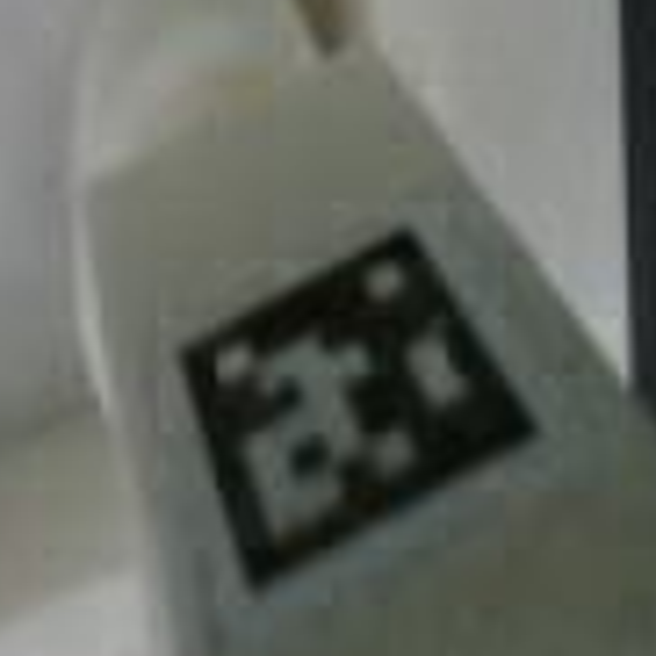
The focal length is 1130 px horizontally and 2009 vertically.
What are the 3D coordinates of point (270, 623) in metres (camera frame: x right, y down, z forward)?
(-0.004, 0.010, 0.072)

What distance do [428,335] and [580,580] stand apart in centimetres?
1.8

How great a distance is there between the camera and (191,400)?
0.281ft

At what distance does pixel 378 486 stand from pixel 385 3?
0.168ft

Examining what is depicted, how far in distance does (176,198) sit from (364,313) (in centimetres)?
2.2

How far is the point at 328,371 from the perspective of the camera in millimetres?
85

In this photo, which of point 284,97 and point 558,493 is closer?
point 558,493

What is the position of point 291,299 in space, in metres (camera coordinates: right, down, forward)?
(-0.003, -0.001, 0.091)

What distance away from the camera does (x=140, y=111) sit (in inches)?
4.61

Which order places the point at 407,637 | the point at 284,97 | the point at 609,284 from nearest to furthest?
1. the point at 407,637
2. the point at 284,97
3. the point at 609,284

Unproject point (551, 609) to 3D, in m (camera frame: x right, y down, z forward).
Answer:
(0.013, 0.009, 0.070)

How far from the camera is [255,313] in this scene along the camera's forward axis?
0.297ft

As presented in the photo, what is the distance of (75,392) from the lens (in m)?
0.15

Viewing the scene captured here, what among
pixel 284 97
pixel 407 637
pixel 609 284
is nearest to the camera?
pixel 407 637

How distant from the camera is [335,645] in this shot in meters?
0.07

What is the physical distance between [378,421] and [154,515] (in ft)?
0.06

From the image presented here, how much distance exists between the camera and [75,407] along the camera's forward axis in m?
0.15

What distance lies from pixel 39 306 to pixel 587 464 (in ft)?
0.30

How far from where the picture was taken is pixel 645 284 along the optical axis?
0.561ft

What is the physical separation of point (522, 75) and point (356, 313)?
0.05 metres

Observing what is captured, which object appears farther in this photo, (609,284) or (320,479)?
(609,284)

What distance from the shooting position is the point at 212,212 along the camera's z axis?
0.327 feet
